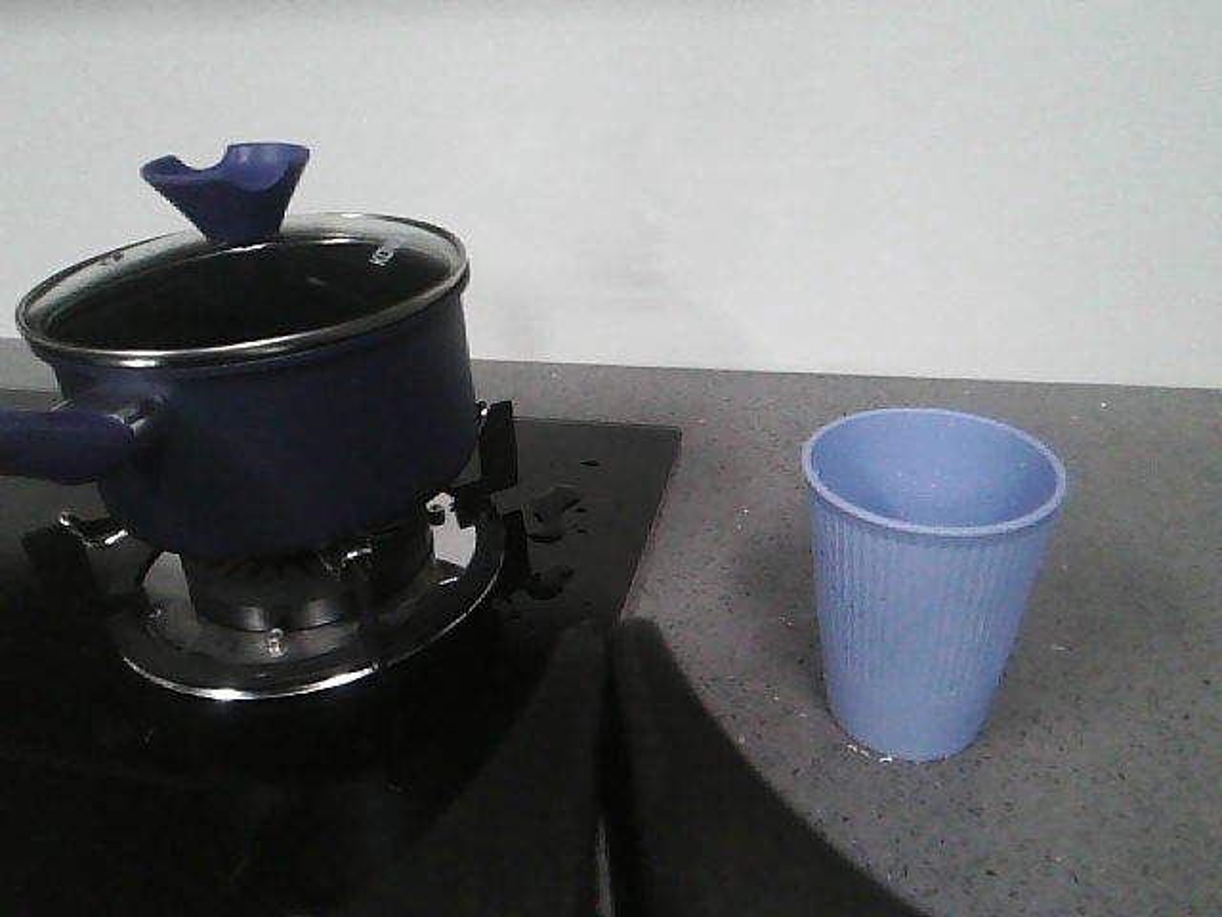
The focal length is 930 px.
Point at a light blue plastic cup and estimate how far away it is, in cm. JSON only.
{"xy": [936, 501], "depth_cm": 33.8}
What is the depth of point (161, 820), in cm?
31.6
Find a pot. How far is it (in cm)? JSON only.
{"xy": [270, 392], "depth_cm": 31.8}
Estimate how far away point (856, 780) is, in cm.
32.1
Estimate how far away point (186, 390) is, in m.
0.312
